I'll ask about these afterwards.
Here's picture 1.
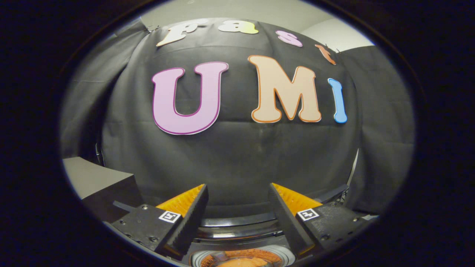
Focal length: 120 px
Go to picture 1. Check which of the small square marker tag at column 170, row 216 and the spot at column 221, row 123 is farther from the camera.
spot at column 221, row 123
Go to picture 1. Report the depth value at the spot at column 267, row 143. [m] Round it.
0.42
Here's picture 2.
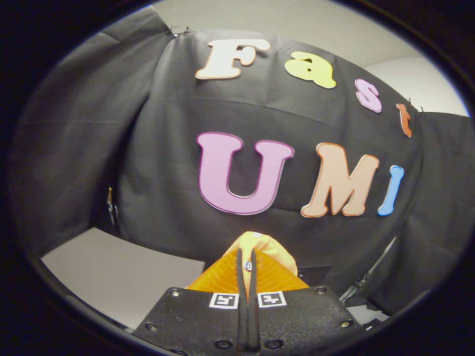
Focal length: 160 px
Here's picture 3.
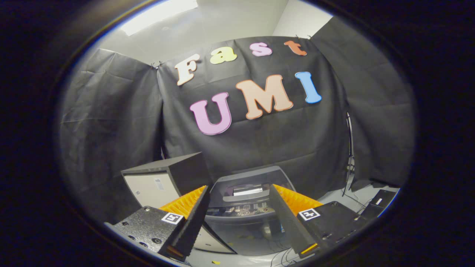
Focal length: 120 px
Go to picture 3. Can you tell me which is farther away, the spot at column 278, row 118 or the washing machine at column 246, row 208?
spot at column 278, row 118
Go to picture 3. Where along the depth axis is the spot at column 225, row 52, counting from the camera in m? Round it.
0.82
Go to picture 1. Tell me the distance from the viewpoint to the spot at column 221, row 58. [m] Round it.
0.39
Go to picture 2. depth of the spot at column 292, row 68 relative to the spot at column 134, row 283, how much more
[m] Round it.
0.25
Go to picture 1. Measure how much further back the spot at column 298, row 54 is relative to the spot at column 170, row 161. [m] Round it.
0.06
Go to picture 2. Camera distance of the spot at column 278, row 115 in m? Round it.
0.50
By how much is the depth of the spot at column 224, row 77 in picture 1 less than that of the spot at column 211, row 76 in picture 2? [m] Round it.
0.09
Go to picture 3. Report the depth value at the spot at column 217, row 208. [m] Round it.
0.39
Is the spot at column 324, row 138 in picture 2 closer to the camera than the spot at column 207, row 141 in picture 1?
no
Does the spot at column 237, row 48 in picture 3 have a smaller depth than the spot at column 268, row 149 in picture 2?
no
